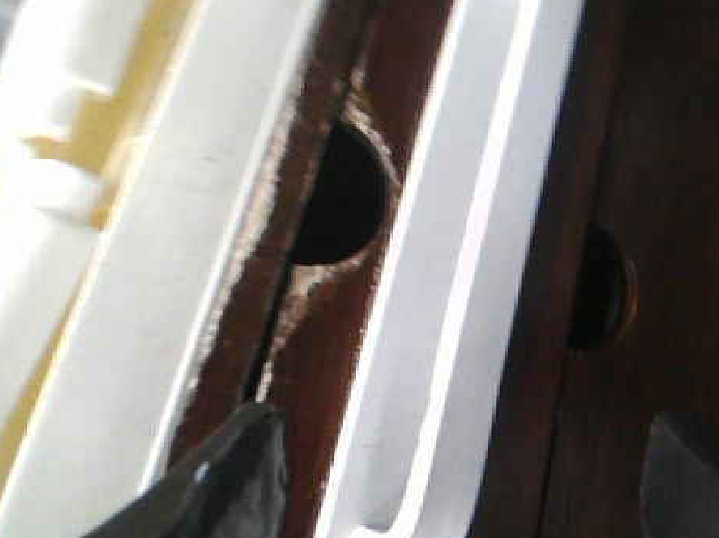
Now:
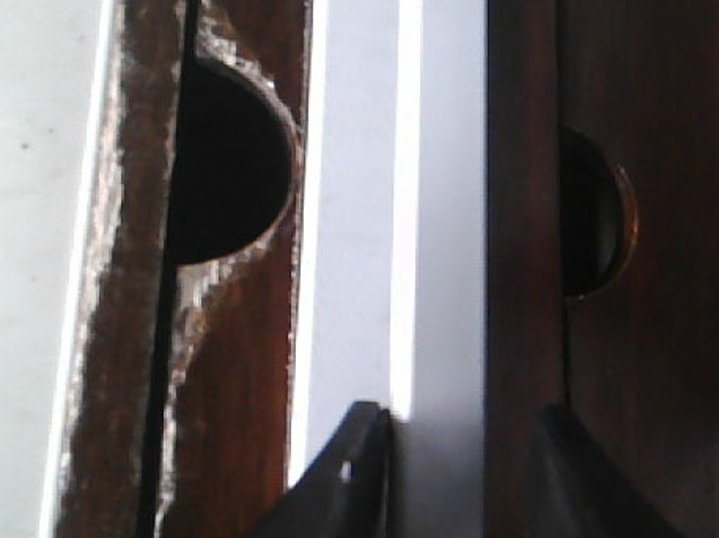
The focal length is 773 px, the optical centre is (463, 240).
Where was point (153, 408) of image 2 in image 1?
[258, 361]
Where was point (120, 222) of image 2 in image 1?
[267, 225]
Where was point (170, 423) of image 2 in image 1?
[268, 374]
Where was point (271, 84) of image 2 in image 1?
[388, 150]
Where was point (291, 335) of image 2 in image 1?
[362, 331]
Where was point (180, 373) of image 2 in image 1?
[281, 340]
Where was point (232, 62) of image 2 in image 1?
[364, 129]
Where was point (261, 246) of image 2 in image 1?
[355, 263]
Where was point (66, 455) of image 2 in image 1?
[194, 380]
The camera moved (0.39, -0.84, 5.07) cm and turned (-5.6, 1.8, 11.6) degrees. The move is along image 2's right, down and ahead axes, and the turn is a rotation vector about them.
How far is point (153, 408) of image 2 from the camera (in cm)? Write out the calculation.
Same point in image 1: (258, 361)
Lens distortion: small
With the camera's turn undone = (258, 361) rotated by (5.6, -1.8, -11.6) degrees = (256, 327)
Disparity in x = 256 − 153 = 103 px
Pixels from centre = 256 − 463 = -207 px
Depth = (focal length × move right − pixels from centre × move ahead) / disparity = (773 × 0.39 − (-207) × 5.07) / 103 = (301.47 − (-1049.49)) / 103 = 1350.96 / 103 = 13.1 cm
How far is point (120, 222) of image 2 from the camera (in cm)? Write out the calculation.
Same point in image 1: (267, 225)
Lens distortion: small
With the camera's turn undone = (267, 225) rotated by (5.6, -1.8, -11.6) degrees = (234, 192)
Disparity in x = 234 − 120 = 114 px
Pixels from centre = 234 − 463 = -229 px
Depth = (focal length × move right − pixels from centre × move ahead) / disparity = (773 × 0.39 − (-229) × 5.07) / 114 = (301.47 − (-1161.03)) / 114 = 1462.5 / 114 = 12.8 cm
